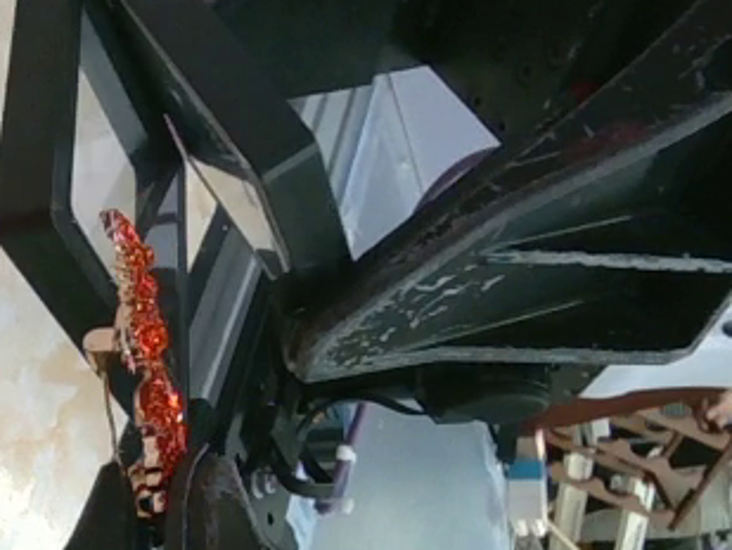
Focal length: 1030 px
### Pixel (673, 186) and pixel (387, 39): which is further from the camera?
pixel (387, 39)

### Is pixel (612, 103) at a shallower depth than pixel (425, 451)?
yep

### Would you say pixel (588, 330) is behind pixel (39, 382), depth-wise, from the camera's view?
nope

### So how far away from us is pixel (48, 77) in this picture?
about 16.0 cm

